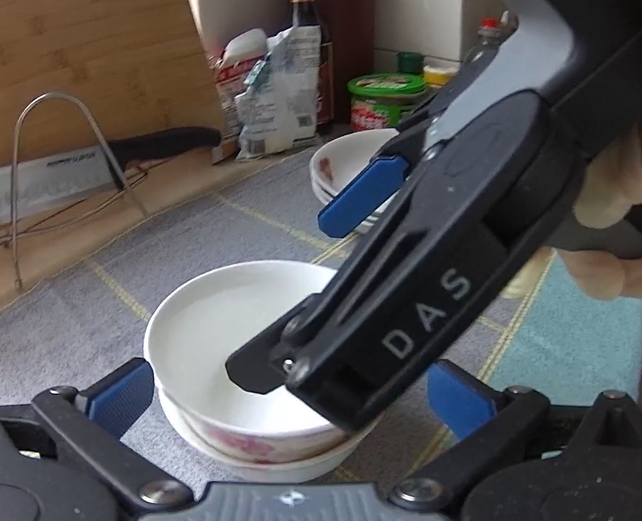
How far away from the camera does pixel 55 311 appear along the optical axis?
293mm

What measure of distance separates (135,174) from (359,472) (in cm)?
33.2

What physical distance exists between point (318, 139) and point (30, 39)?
1.201 feet

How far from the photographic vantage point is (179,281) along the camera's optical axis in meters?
0.330

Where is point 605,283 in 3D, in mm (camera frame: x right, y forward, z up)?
(88, 114, -7)

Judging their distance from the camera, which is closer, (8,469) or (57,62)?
(8,469)

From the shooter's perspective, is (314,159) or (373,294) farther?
(314,159)

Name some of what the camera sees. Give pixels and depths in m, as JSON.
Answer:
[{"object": "flower-printed bowl", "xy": [261, 444], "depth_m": 0.144}]

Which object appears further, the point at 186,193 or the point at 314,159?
the point at 186,193

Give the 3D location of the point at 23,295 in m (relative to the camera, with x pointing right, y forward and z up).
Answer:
(-0.250, 0.309, -0.030)

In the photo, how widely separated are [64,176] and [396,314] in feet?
1.161

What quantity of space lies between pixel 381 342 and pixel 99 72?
1.299ft

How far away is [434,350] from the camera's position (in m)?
0.083

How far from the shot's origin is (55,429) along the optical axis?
75 millimetres

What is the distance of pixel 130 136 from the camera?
0.384 m

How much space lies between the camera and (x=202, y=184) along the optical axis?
46.9 cm

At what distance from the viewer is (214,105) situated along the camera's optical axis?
1.488 feet

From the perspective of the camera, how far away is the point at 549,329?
28.1 centimetres
